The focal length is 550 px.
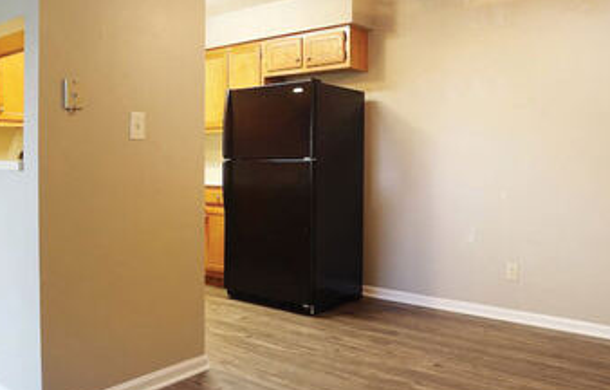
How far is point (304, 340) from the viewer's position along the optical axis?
3.47 metres

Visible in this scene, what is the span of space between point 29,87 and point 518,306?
3443mm

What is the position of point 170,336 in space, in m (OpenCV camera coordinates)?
(-0.68, 0.70, 2.72)

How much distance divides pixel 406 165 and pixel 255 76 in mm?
1500

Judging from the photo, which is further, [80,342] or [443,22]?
[443,22]

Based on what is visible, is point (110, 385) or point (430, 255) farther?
point (430, 255)

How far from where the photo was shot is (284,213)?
409 cm

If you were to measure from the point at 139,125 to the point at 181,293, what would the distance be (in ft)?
2.88

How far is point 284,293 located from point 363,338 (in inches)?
30.6

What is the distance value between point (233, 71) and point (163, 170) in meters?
2.49

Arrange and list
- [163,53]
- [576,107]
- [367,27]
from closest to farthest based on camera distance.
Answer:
[163,53], [576,107], [367,27]

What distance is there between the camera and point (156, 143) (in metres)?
2.59

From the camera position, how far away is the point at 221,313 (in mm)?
3991

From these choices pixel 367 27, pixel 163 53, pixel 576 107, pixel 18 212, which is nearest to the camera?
pixel 18 212

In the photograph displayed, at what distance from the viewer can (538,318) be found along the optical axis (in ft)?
13.1

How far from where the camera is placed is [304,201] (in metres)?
4.00

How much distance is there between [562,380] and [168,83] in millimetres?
2483

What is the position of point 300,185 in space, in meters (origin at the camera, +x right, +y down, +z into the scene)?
(-0.05, -0.08, 4.01)

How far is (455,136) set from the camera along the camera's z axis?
14.0 ft

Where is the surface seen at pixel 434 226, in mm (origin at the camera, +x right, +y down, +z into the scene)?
(945, 229, 4361)

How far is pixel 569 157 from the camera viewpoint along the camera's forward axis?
3.86 metres

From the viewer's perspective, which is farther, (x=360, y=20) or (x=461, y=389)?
(x=360, y=20)

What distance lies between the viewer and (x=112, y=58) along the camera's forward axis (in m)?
2.34
